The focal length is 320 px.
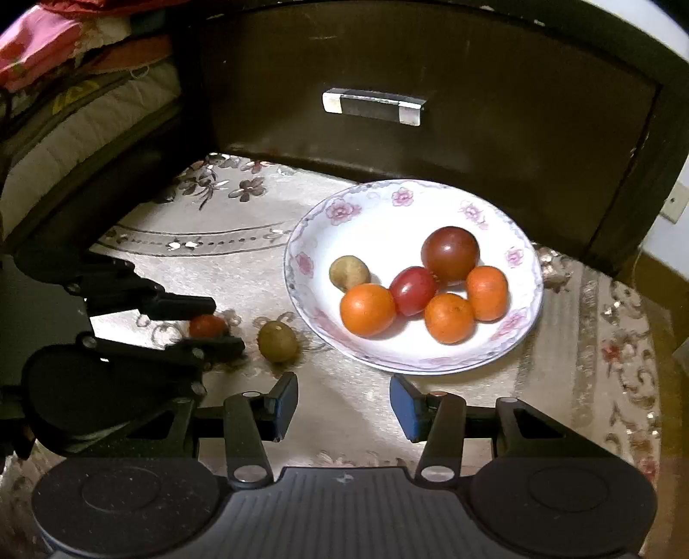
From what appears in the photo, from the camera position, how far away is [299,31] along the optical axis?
20.4 cm

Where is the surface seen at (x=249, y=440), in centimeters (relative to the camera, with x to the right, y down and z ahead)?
(-2.3, 3.2, 6.7)

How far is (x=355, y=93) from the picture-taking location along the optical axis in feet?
0.750

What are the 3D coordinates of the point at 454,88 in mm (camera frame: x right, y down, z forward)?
(84, -167, 197)

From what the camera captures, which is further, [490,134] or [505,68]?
[490,134]

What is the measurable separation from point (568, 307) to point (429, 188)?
0.153m

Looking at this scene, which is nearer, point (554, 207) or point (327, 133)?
point (554, 207)

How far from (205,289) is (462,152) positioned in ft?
0.796

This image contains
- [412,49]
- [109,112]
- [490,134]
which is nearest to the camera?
[412,49]

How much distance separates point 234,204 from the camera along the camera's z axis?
30.4 cm

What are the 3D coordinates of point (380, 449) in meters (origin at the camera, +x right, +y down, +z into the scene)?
(0.018, 0.081, 0.164)

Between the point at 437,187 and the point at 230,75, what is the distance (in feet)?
0.839

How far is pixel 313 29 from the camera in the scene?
0.199 metres

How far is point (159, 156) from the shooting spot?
0.337m

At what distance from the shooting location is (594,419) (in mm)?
155

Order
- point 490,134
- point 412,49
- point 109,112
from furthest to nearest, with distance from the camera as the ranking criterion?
1. point 109,112
2. point 490,134
3. point 412,49

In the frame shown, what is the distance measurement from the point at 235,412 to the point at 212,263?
0.666 feet

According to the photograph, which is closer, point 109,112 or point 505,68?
point 505,68

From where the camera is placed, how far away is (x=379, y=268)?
23.4cm

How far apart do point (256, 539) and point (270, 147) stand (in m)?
0.372

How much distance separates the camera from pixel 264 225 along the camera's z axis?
0.281m

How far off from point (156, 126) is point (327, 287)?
0.338m

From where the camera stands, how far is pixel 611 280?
0.715 feet
